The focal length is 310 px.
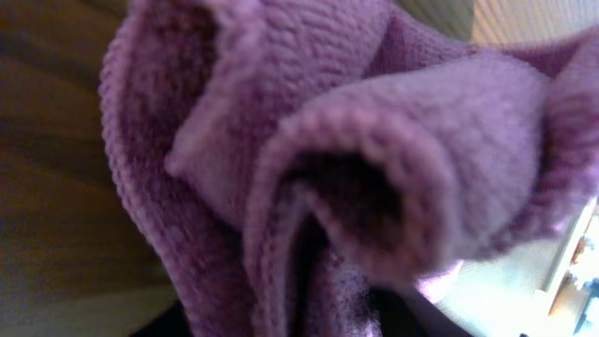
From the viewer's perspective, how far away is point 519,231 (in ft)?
0.203

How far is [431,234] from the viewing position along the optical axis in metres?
0.050

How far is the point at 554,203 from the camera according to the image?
60 mm

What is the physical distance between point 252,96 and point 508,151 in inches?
1.91

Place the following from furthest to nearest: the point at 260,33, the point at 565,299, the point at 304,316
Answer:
the point at 565,299 → the point at 304,316 → the point at 260,33

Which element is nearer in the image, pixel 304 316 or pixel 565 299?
pixel 304 316

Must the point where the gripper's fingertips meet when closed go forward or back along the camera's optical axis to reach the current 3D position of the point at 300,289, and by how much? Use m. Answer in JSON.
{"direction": "back", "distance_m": 0.029}

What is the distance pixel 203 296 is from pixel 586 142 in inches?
3.20

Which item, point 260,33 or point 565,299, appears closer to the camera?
point 260,33

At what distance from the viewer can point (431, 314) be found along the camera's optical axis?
62mm

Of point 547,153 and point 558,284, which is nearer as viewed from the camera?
point 547,153

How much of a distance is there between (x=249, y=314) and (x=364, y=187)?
3.8 cm

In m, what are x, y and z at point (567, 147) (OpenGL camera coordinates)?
(0.054, 0.004, -0.061)

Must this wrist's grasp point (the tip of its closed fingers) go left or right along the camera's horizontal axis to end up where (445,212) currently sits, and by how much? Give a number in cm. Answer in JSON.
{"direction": "right", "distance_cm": 2.4}

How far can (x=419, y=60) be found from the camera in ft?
0.272

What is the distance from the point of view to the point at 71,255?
0.066 metres

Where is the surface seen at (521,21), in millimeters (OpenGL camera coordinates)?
(136, 92, -186)

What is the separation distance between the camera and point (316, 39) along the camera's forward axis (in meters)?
0.054

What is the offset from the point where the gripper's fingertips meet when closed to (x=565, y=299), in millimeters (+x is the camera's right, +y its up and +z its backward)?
(849, -384, -873)

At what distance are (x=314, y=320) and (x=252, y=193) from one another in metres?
0.033

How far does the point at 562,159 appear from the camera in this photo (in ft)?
0.200

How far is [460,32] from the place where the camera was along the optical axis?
14.4 cm

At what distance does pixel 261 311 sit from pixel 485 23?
0.577ft

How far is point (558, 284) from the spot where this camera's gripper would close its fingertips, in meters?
1.260

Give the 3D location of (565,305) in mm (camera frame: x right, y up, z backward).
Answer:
(845, -438, -965)

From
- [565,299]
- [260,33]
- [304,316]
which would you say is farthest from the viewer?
[565,299]

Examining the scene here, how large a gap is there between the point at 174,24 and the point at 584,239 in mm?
1333
